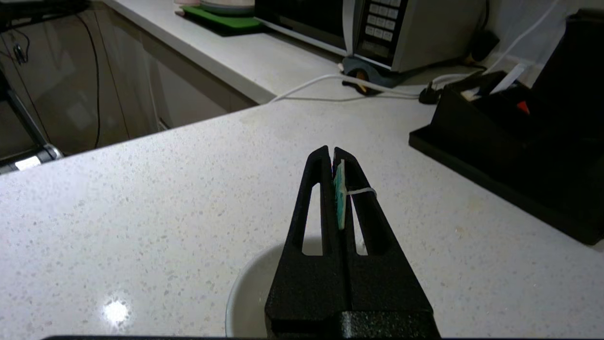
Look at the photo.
Measured in 3D, the distance from pixel (x=385, y=98) to pixel (x=26, y=300) is 56.3 cm.
The depth of pixel (x=251, y=40) is 83.1 cm.
Pixel (x=296, y=57) lies at roughly 75.1 cm from the camera.
The z-distance from the camera to pixel (x=265, y=182) is 36.5 cm.
From pixel (x=265, y=182) to pixel (x=412, y=45) it is 45.1 cm.
